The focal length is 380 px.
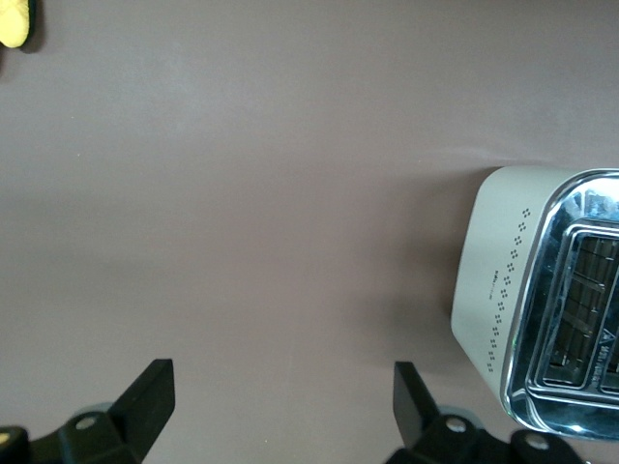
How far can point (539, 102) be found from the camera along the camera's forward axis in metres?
0.456

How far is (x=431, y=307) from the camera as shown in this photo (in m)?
0.514

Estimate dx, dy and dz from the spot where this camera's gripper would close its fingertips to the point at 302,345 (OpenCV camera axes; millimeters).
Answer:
(-3, 101, 371)

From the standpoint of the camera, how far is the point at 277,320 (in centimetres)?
53.0

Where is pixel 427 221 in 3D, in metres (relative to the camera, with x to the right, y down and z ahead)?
(0.151, -0.015, 0.491)

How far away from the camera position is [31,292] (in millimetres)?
541

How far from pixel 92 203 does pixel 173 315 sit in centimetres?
19.1

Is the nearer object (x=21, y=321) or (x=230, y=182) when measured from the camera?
(x=230, y=182)

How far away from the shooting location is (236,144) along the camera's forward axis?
48.4 centimetres

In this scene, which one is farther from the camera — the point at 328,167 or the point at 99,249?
the point at 99,249

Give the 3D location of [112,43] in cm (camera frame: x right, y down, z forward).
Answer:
(-25.2, -24.0, 46.8)

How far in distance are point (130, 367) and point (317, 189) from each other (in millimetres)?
387

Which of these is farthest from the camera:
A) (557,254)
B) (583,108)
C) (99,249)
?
(99,249)

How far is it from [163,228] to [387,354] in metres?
0.358

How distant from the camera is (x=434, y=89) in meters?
0.459

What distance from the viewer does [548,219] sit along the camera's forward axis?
1.018 feet

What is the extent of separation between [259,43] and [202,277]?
317 mm

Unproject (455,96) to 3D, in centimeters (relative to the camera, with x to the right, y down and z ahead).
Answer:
(17.6, -17.0, 45.9)

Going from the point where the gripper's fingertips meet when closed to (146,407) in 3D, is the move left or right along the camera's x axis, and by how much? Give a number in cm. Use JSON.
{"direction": "left", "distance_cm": 4.5}

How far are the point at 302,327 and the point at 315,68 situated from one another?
345mm

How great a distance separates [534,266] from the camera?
1.054ft

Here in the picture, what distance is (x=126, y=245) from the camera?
51.9 cm

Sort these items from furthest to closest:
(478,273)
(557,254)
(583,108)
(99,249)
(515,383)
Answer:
(99,249) > (583,108) > (478,273) > (515,383) > (557,254)

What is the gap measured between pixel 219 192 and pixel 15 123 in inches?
11.25

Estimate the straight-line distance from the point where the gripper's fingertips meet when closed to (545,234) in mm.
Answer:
263

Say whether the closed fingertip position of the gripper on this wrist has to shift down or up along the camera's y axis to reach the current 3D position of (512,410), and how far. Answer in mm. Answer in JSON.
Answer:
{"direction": "down", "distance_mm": 107}
